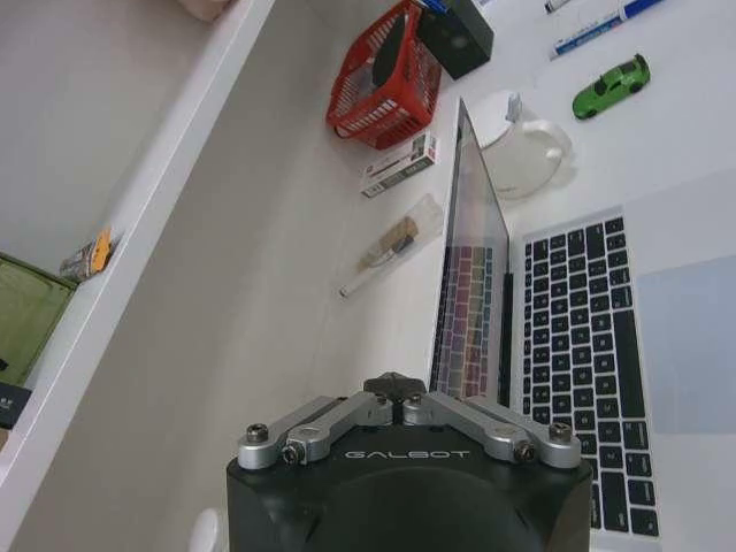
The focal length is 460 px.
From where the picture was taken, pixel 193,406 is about 51.8 centimeters away.
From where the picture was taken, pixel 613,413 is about 35.7 centimeters away.
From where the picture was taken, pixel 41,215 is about 48.0 centimeters away.
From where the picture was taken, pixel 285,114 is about 68.5 centimeters away.
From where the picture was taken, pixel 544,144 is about 48.5 centimeters away.
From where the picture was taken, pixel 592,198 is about 46.6 centimeters away.
